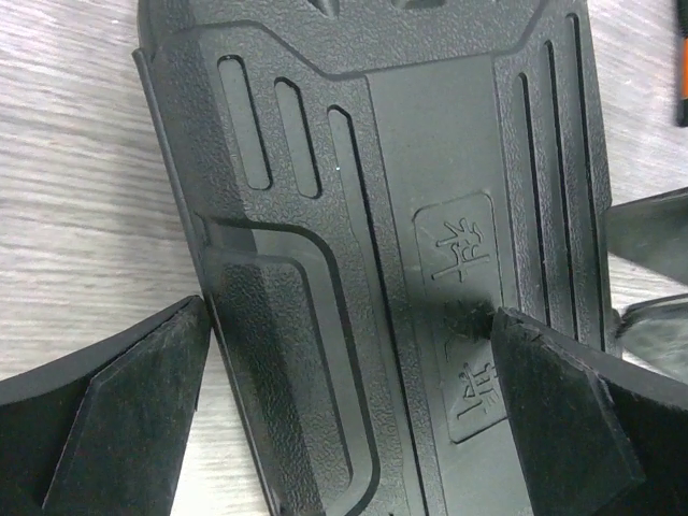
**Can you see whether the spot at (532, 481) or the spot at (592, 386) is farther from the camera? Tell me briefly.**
The spot at (532, 481).

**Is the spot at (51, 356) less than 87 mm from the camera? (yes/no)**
No

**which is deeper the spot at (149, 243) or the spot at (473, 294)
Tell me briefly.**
The spot at (149, 243), it's more distant.

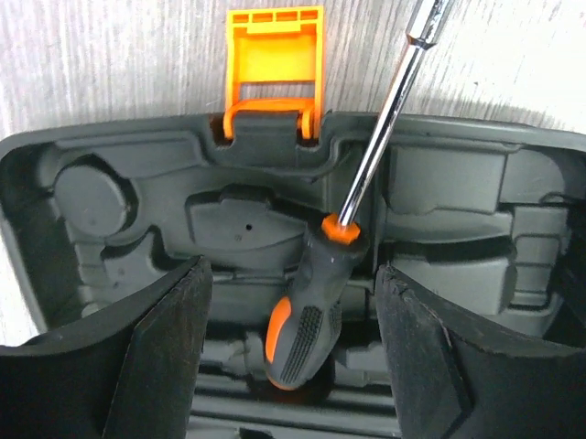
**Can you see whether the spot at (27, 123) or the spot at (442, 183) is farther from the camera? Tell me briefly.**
The spot at (27, 123).

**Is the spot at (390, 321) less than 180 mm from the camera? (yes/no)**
Yes

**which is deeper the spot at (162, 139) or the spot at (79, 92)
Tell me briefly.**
The spot at (79, 92), it's more distant.

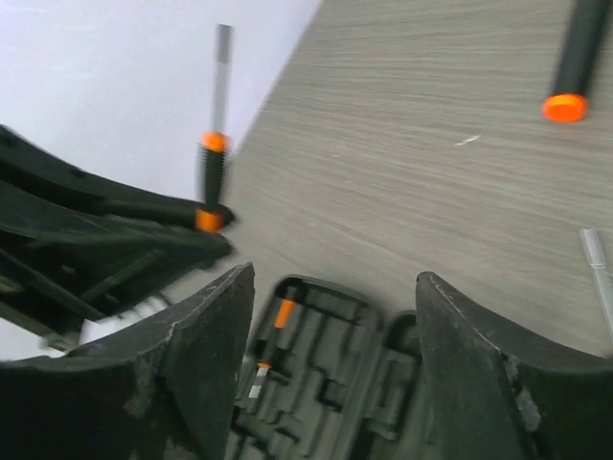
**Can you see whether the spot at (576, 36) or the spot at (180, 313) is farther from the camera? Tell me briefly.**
The spot at (576, 36).

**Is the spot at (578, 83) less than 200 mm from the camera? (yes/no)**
No

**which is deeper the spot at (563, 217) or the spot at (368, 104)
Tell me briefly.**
The spot at (368, 104), it's more distant.

